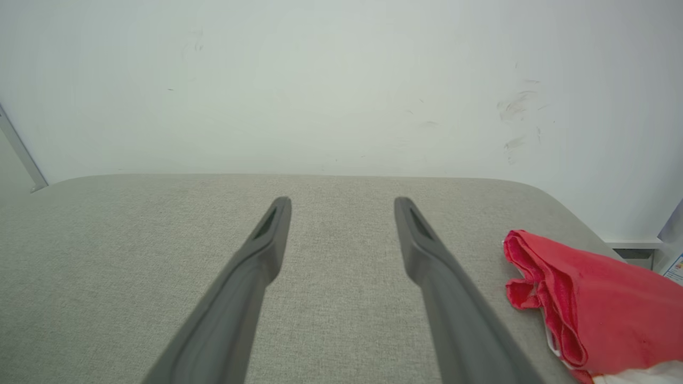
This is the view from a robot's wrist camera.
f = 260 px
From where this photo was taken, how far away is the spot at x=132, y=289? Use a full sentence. The distance from the camera to the spot at x=132, y=289 is 284 millimeters.
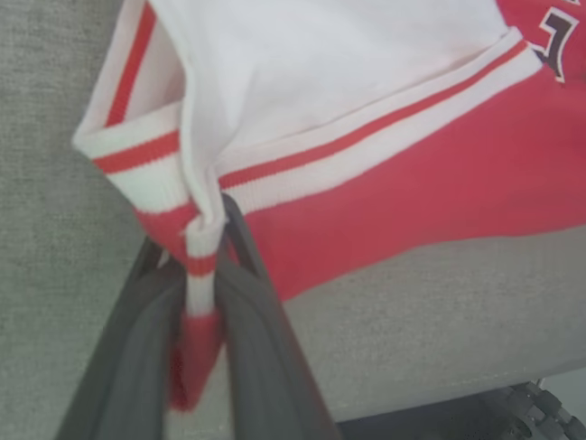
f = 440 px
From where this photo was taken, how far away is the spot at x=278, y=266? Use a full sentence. The distance from the camera to the spot at x=278, y=266 is 145 millimeters.
